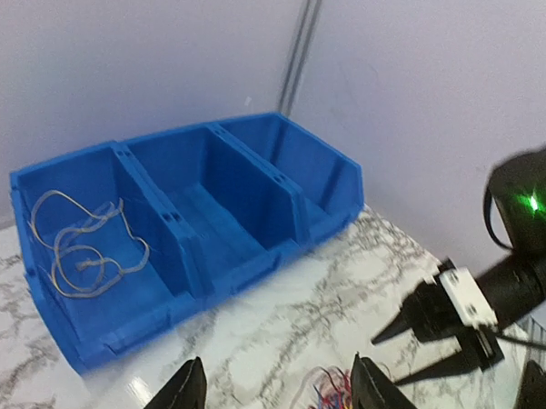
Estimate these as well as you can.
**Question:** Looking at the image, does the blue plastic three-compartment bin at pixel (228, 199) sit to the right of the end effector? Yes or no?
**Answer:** No.

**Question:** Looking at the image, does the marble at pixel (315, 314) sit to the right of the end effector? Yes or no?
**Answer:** Yes.

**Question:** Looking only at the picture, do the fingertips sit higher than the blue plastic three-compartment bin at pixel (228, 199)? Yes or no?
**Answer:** No.

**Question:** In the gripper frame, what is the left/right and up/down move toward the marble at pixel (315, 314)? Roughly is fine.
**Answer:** The sideways and vertical offset from the gripper's axis to the marble at pixel (315, 314) is 5 cm right and 19 cm down.

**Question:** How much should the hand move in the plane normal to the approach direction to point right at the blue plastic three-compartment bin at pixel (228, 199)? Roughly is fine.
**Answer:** Move the gripper 7 cm left and 9 cm down.

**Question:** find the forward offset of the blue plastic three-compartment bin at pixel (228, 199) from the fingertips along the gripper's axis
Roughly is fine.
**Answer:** 37 cm in the pointing direction.

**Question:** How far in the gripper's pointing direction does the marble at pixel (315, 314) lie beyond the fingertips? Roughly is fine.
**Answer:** 23 cm in the pointing direction.

